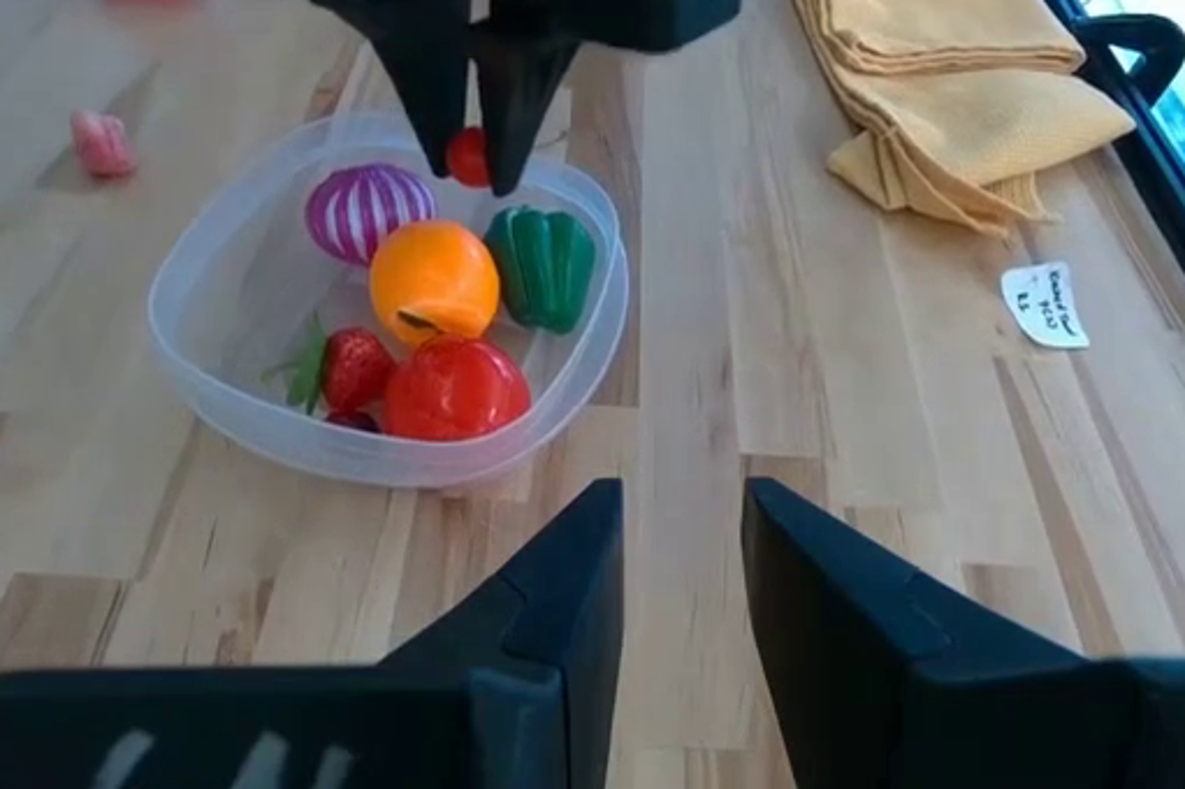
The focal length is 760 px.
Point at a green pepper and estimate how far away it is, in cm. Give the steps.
Pixel: (546, 263)
Edges: (528, 326), (546, 212)
Span in the image = sqrt((546 - 528)**2 + (326 - 212)**2) = 115 px
Real span ~ 5.1 cm
Distance = focal length * real span / span in the image = 760 * 5.1 / 115 = 33.7 cm
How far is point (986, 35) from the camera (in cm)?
52.9
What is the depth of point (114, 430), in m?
0.29
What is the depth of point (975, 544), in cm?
31.5
